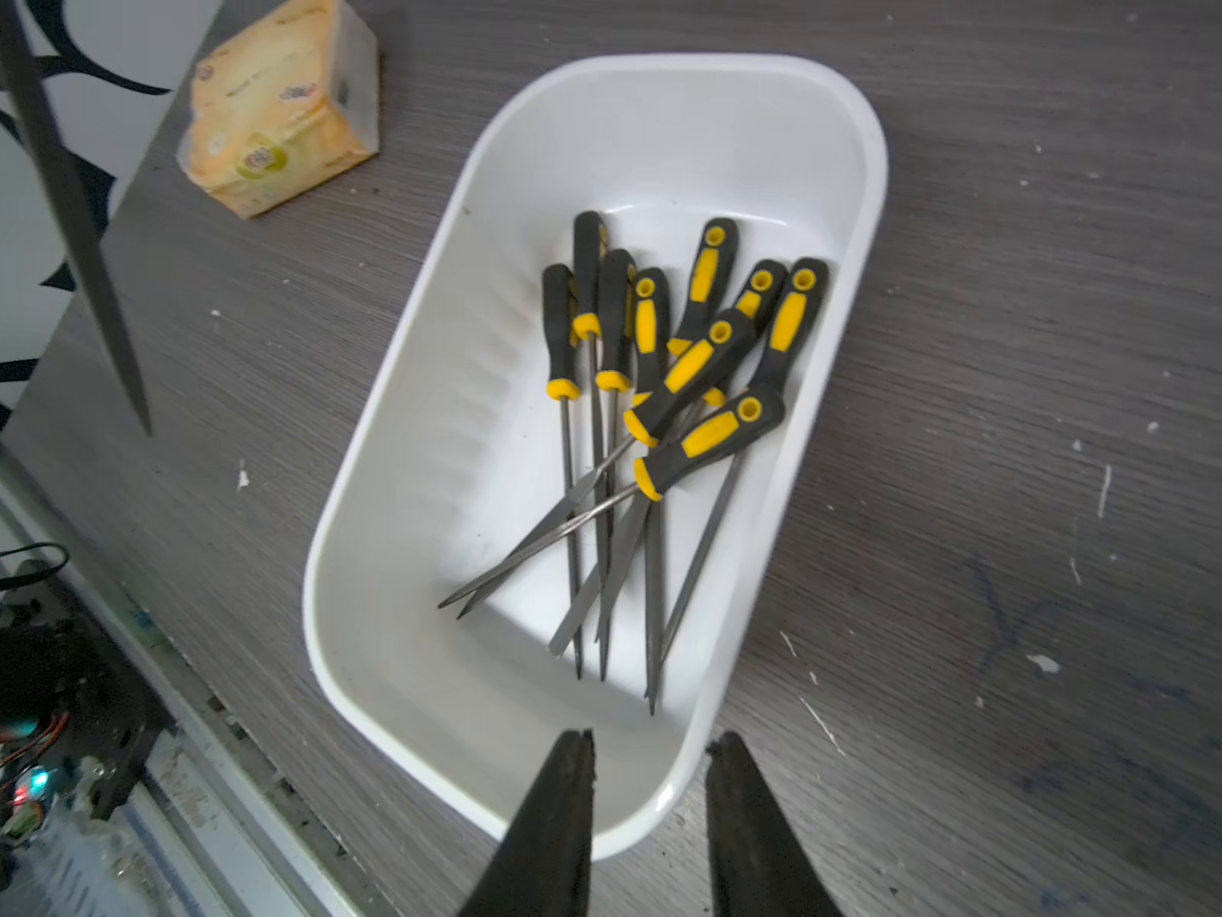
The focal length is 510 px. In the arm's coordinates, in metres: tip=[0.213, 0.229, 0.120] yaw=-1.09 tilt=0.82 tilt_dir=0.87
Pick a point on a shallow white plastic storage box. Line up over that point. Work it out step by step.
Shallow white plastic storage box: pixel (667, 141)
Where the gripper would land: (772, 689)
Offset right in the image ≈ -0.025 m
Offset up in the image ≈ 0.199 m
Image right, in the arm's axes = (cos(yaw), sin(yaw)) = (cos(-1.09), sin(-1.09)) = (0.462, -0.887)
Image up, in the arm's axes = (-sin(yaw), cos(yaw)) = (0.887, 0.462)
Move = offset right · image right + offset up · image up = -0.025 · (0.462, -0.887) + 0.199 · (0.887, 0.462) = (0.165, 0.114) m
Goal = tip + move = (0.213, 0.229) + (0.165, 0.114) = (0.378, 0.343) m
Distance to move = √(0.165² + 0.114²) = 0.201 m
Lined up before moving (within 0.02 m)? 0.201 ≥ 0.02, so no
